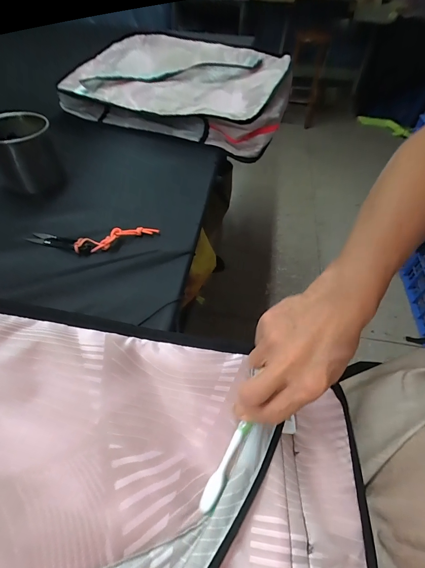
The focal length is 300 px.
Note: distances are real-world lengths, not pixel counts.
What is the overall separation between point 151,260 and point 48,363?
20.5cm

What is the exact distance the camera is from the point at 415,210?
28.0 cm

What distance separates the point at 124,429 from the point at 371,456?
0.245m

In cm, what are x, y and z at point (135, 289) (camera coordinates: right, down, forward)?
(-10.2, 0.8, 39.6)

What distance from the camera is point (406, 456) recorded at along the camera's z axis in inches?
10.96

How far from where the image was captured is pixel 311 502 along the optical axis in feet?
0.876

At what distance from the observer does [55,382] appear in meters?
0.249

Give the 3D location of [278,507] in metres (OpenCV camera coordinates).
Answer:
(0.056, 0.188, 0.251)

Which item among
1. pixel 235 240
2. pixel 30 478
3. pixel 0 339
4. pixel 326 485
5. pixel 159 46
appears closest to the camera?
pixel 30 478

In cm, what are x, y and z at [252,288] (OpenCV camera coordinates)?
(17.9, 1.9, 133.8)

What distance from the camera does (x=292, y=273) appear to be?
145.4cm

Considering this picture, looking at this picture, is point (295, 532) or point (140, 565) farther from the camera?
point (295, 532)

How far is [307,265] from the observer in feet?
4.977

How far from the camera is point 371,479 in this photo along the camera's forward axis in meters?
0.293

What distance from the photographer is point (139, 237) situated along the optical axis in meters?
0.447

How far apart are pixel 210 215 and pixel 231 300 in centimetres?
36.2

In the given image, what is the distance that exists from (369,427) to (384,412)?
23mm

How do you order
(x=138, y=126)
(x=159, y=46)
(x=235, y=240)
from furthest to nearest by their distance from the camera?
(x=235, y=240) > (x=159, y=46) > (x=138, y=126)

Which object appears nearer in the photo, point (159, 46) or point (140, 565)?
point (140, 565)

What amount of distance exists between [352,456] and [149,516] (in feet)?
0.653

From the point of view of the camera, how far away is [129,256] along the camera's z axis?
0.425m

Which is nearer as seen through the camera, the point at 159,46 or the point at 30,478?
the point at 30,478

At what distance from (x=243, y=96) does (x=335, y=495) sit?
750 mm
